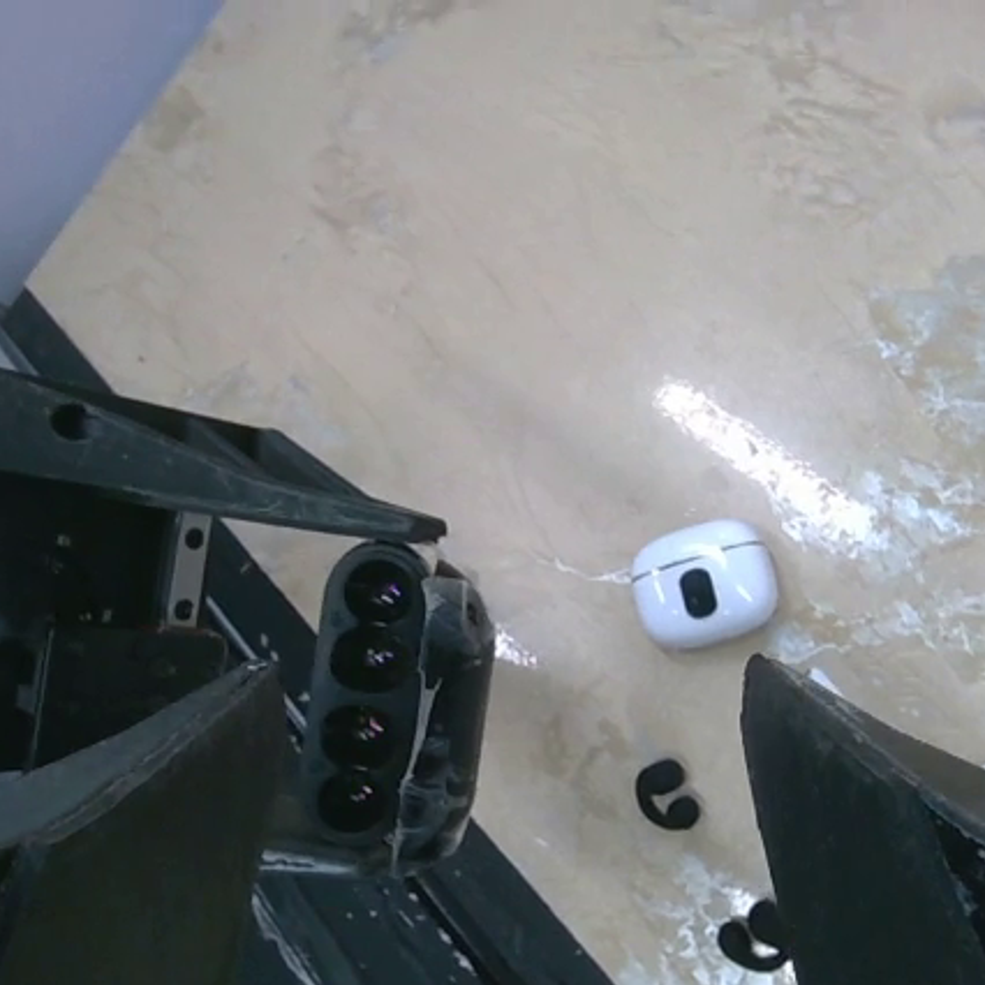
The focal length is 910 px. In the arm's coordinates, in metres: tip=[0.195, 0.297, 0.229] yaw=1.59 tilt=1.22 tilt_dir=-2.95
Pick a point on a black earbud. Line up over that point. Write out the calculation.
Black earbud: at (662, 775)
Where the gripper would land: (773, 776)
Offset right in the image: about -0.039 m
Offset up in the image: about 0.001 m
Image right, in the arm's axes = (cos(yaw), sin(yaw)) = (cos(1.59), sin(1.59)) = (-0.019, 1.000)
Image up, in the arm's axes = (-sin(yaw), cos(yaw)) = (-1.000, -0.019)
Move = offset right * image right + offset up * image up = -0.039 * (-0.019, 1.000) + 0.001 * (-1.000, -0.019) = (0.000, -0.039) m
New position = tip + move = (0.195, 0.297) + (0.000, -0.039) = (0.195, 0.258) m
Distance to move = sqrt(0.000^2 + (-0.039)^2) = 0.039 m
Lined up before the move (within 0.02 m)? 0.039 >= 0.02, so no
